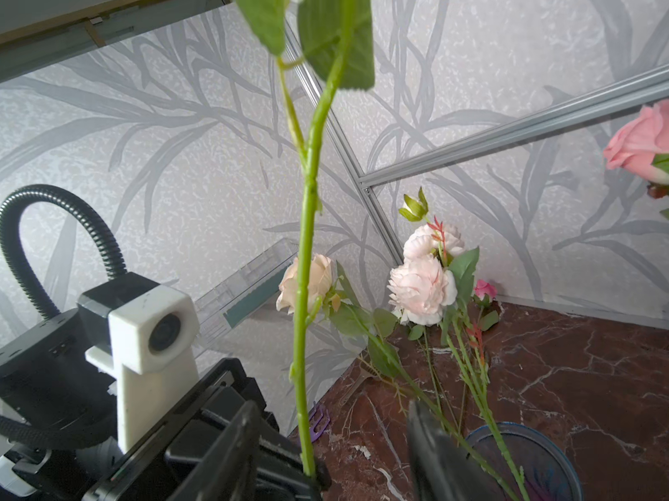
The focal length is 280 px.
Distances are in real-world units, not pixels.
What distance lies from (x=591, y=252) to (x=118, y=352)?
2.391 feet

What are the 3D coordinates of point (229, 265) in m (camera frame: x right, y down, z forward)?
(-0.273, 0.038, 0.732)

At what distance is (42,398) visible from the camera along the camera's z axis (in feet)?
0.545

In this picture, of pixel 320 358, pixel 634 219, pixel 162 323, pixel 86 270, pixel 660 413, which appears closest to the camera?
pixel 162 323

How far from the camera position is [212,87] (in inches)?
27.65

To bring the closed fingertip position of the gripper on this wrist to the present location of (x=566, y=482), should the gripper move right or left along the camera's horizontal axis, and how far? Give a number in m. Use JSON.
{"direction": "right", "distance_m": 0.201}

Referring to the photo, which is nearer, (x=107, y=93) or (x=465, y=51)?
(x=465, y=51)

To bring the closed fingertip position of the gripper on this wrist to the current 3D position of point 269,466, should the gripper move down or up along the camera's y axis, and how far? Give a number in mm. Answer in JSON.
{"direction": "down", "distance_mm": 48}

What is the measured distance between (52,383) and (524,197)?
72.0cm

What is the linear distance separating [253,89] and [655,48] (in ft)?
2.455

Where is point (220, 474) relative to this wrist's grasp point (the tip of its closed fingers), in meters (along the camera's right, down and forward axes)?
(-0.023, -0.004, -0.031)

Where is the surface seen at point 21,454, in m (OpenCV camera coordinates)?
(-0.233, 0.143, 0.204)

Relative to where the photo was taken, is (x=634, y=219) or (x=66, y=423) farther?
(x=634, y=219)

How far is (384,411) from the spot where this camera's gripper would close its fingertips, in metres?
0.641

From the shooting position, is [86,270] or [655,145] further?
[86,270]

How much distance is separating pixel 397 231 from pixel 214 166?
22.78 inches

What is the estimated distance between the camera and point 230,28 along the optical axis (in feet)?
2.363

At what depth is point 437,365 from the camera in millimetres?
676

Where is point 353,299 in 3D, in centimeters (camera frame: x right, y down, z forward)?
(2.2, 5.5, 33.1)

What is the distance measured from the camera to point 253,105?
29.65 inches

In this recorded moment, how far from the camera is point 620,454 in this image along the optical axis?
1.303 feet

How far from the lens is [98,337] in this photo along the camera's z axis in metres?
0.135

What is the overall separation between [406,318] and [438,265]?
6.2cm

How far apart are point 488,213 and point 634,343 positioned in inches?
12.83

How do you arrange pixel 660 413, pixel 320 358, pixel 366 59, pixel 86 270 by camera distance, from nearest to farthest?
pixel 366 59 → pixel 660 413 → pixel 86 270 → pixel 320 358

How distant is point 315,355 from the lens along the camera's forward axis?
86.0 cm

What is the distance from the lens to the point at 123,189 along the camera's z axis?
2.024ft
